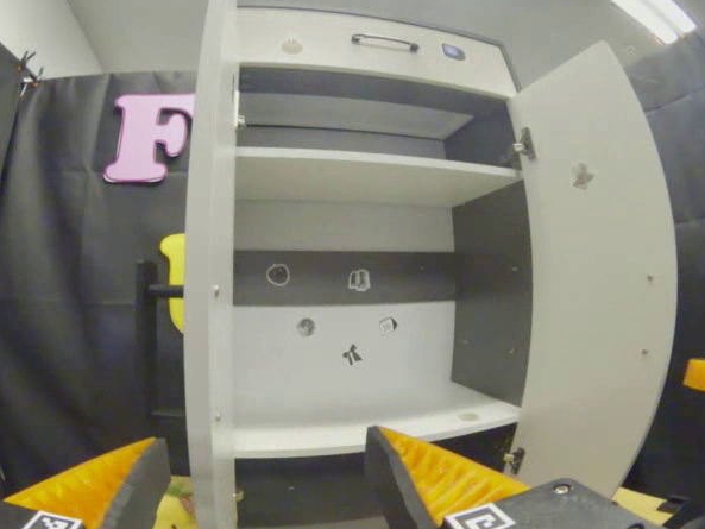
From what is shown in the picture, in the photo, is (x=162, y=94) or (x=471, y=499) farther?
(x=162, y=94)

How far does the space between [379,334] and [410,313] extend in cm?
6.8

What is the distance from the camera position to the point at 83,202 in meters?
0.693

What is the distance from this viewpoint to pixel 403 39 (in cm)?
43.5

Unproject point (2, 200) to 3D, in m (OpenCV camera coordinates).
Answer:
(-0.820, -0.173, 0.611)

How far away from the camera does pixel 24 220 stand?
634 millimetres

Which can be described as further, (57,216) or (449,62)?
(57,216)

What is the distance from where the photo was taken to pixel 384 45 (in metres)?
0.429

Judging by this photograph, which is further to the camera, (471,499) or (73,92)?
(73,92)

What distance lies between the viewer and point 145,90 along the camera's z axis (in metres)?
0.751

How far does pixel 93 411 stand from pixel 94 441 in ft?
0.316

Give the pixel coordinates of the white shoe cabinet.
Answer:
(360, 43)

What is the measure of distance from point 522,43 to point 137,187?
1.138 meters

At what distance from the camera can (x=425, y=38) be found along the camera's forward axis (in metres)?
0.450

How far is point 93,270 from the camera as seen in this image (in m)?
0.695

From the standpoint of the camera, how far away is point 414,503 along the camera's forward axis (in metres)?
0.106

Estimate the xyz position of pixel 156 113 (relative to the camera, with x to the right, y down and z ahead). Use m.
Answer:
(-0.450, -0.415, 0.752)

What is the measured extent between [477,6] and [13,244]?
148.2 centimetres
